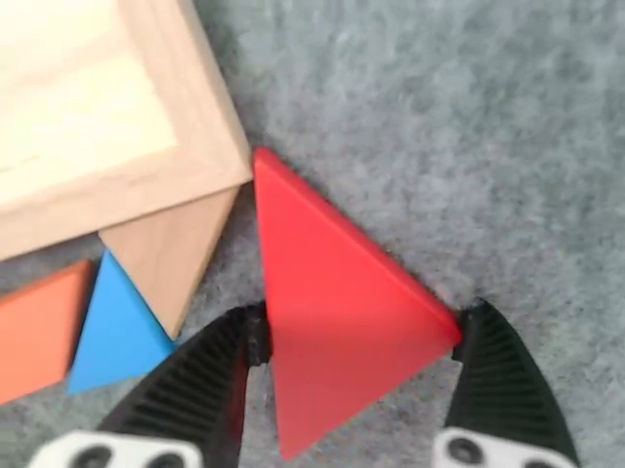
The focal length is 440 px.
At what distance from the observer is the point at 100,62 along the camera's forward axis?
8.9 centimetres

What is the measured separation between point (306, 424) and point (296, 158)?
8.4 centimetres

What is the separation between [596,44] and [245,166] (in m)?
0.08

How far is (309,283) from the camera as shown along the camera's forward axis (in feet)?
0.36

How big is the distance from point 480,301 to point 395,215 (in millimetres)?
35

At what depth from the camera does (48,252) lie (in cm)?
12.2

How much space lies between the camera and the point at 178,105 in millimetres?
91

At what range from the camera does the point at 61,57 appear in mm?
90

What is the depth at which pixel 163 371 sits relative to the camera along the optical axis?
3.58 inches

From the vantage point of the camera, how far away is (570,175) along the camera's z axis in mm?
101

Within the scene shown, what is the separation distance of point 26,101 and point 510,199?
0.11m

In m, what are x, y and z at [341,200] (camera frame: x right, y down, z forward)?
(0.005, -0.008, 0.107)

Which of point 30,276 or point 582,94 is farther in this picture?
point 30,276

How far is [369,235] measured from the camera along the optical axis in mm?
110

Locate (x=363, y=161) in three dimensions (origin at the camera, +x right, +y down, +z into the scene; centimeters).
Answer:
(1.0, -1.7, 10.2)

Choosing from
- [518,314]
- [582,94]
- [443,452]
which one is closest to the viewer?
[443,452]

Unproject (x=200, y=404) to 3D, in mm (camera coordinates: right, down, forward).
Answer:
(-24, 33, 86)

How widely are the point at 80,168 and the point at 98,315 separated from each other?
44 millimetres

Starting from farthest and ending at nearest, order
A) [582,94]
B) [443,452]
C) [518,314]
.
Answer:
[518,314], [582,94], [443,452]

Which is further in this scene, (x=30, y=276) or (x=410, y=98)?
(x=30, y=276)

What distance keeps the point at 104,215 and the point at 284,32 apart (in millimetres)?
58

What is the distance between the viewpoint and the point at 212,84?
0.294 feet

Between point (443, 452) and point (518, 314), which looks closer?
point (443, 452)
